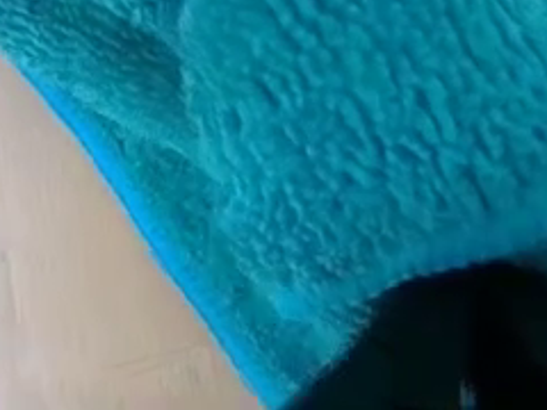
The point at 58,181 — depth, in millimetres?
150 millimetres.
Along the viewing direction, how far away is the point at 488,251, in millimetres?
86 millimetres.
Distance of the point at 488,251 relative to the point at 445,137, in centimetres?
1.5 centimetres.
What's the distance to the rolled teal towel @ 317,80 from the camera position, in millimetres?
90 millimetres.
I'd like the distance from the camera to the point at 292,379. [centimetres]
11.4 centimetres.
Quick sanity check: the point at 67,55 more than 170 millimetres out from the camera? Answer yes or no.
No.
